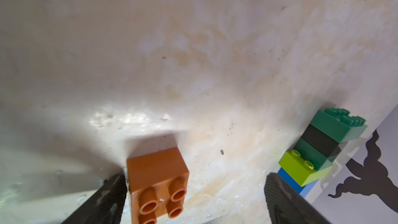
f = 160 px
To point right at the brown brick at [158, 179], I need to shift 0.02 meters left and 0.01 meters up.
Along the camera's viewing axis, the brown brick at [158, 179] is 0.09 meters out.
